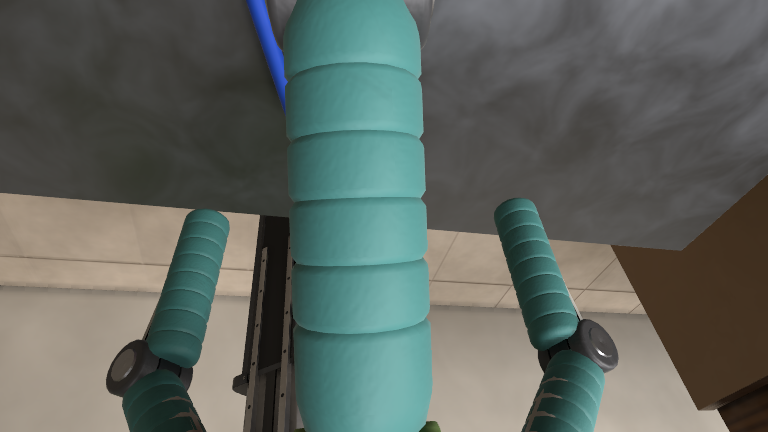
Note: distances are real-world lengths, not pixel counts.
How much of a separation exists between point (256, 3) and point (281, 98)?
6.8 centimetres

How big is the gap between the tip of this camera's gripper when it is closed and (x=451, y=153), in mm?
279

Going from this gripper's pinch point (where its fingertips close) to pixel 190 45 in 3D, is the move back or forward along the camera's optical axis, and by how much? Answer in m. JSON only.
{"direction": "forward", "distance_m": 0.176}

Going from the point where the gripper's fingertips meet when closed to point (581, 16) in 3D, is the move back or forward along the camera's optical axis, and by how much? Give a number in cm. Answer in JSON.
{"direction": "forward", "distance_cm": 18.7}

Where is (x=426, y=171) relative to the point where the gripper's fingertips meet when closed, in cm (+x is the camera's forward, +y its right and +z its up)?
(28.2, 4.5, 2.0)

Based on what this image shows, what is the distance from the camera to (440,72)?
340mm

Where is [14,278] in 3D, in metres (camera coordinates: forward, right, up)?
(1.809, -1.445, -0.244)

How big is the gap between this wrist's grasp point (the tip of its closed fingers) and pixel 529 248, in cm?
5.8

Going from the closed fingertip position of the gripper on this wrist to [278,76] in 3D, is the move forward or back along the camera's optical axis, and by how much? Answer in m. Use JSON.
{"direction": "forward", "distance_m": 0.186}

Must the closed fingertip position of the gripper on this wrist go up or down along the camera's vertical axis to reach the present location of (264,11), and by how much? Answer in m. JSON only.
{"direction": "up", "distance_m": 0.106}

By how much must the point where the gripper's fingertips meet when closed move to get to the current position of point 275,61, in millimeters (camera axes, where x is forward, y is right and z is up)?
(178, -66, 83)

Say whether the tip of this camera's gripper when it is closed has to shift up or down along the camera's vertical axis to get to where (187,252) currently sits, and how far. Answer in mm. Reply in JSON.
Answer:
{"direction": "down", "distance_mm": 31}

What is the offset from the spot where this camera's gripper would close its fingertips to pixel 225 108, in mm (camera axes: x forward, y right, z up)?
(215, -112, 60)

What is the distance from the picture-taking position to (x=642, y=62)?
0.350m

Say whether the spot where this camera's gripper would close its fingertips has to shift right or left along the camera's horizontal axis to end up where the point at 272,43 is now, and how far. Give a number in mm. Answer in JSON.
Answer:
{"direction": "left", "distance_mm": 65}

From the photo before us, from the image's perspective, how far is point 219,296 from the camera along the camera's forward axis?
2020mm

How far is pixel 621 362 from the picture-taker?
7.504 feet

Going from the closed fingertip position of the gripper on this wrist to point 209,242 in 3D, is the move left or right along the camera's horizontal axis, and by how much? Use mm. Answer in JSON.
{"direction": "left", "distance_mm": 45}
